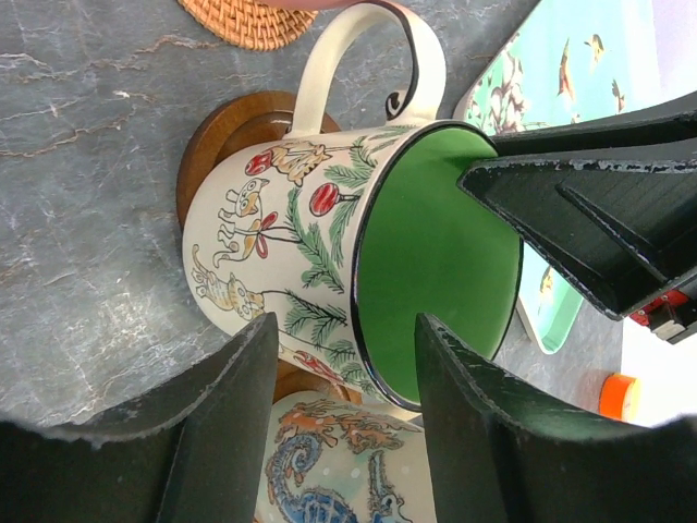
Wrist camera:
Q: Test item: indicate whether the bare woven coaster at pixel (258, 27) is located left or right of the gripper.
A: left
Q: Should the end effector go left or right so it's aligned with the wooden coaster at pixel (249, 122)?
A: left
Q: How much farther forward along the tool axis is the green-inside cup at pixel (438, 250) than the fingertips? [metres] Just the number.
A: 0.033
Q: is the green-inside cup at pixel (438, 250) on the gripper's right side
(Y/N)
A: Y
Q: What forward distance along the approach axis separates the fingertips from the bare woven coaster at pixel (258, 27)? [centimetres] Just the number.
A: 15.4
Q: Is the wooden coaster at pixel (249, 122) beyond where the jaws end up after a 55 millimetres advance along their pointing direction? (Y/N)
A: Y
